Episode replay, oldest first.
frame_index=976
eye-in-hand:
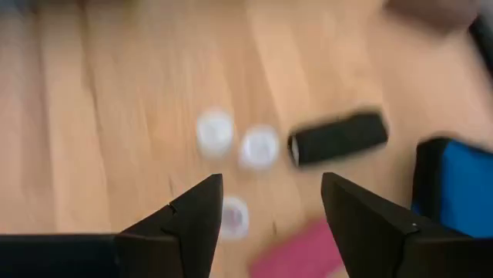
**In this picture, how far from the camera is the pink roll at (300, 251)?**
23.7 centimetres.

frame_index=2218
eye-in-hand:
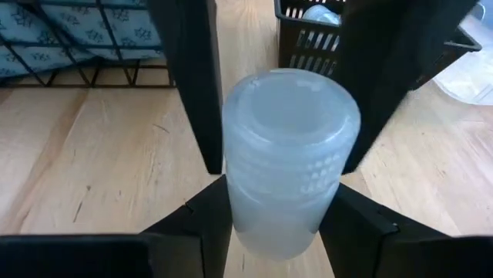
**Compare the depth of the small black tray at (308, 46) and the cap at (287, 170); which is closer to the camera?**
The cap.

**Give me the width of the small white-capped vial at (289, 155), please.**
3.4 centimetres.

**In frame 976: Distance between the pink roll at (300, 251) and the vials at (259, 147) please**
11.0 centimetres.

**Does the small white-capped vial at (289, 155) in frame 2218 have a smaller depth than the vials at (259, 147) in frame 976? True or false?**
True.

